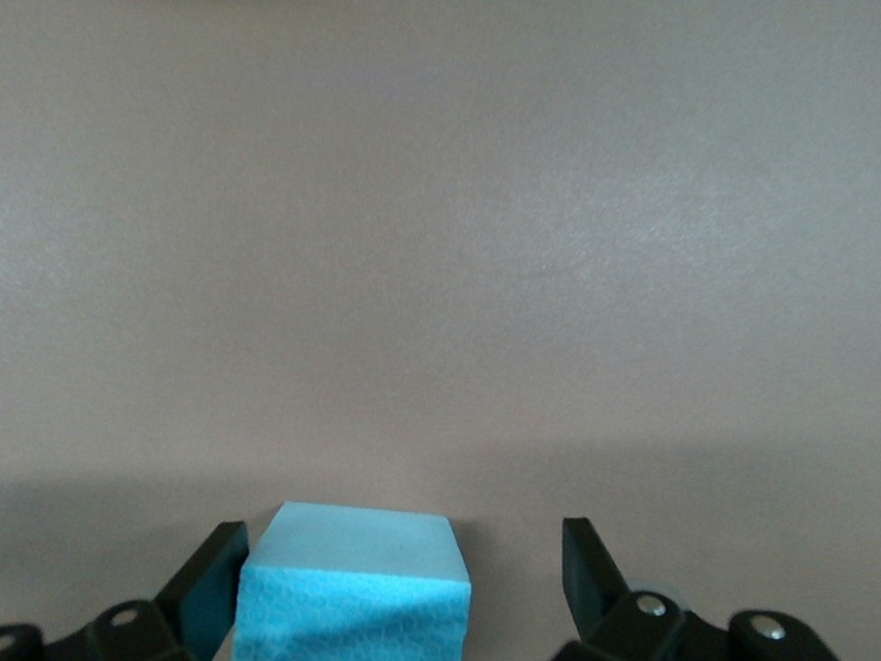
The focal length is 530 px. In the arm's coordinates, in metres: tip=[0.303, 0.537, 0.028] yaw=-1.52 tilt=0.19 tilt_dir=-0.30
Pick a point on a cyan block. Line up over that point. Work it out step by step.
Cyan block: at (353, 580)
Where the gripper would land: (408, 500)
Gap right in the picture ≈ -0.014 m
Gap up in the picture ≈ -0.006 m
Picture right, in the arm's axes = (cos(yaw), sin(yaw)) = (cos(-1.52), sin(-1.52)) = (0.051, -0.999)
Picture up, in the arm's axes = (-sin(yaw), cos(yaw)) = (0.999, 0.051)
Move = gap right * picture right + gap up * picture up = -0.014 * (0.051, -0.999) + (-0.006) * (0.999, 0.051) = (-0.007, 0.014) m
New position = tip + move = (0.303, 0.537) + (-0.007, 0.014) = (0.296, 0.551) m
Length of the move = sqrt((-0.007)^2 + 0.014^2) = 0.016 m
Lined up before moving (within 0.02 m)? 0.016 < 0.02, so yes
